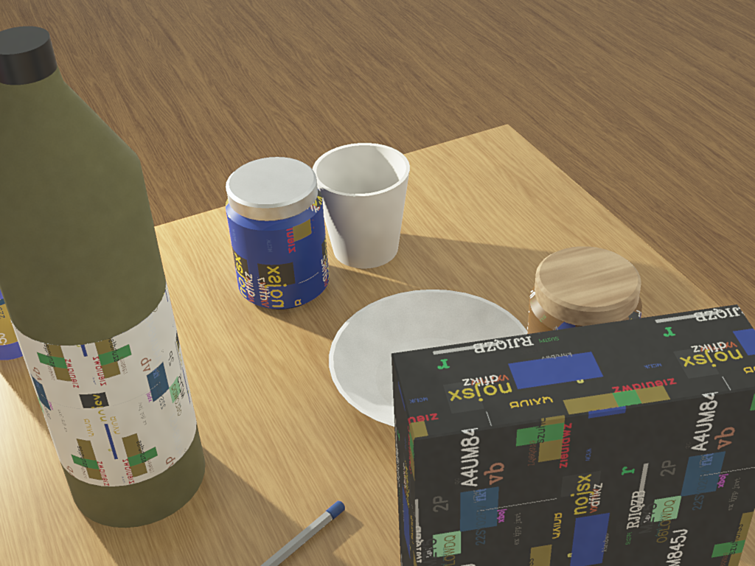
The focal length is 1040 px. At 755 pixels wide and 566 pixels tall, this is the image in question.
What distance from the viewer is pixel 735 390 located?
442mm

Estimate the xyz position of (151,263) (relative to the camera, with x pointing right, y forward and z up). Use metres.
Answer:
(-0.123, 0.566, 0.011)

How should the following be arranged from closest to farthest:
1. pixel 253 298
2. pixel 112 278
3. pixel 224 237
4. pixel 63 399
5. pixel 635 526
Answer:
pixel 635 526
pixel 112 278
pixel 63 399
pixel 253 298
pixel 224 237

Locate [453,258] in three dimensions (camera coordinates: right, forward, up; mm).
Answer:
(62, 857, 20)

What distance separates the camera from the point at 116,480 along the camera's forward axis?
2.058ft

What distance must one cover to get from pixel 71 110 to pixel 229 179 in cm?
27.1

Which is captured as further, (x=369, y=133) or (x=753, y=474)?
(x=369, y=133)

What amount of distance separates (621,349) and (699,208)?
1.97 m

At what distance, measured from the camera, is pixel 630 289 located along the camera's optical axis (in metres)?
0.60

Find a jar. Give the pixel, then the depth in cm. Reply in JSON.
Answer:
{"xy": [277, 232], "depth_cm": 76.1}

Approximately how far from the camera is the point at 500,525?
473 mm

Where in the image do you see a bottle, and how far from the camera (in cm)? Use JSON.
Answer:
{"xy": [91, 296], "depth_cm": 54.1}

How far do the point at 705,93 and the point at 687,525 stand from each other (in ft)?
7.93

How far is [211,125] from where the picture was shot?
106.41 inches

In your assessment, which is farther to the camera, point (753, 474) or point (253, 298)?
point (253, 298)

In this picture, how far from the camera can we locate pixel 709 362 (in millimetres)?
456

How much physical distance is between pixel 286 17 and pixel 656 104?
117.4 centimetres

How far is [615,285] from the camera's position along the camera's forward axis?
0.60 meters

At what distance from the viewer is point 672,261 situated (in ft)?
7.17
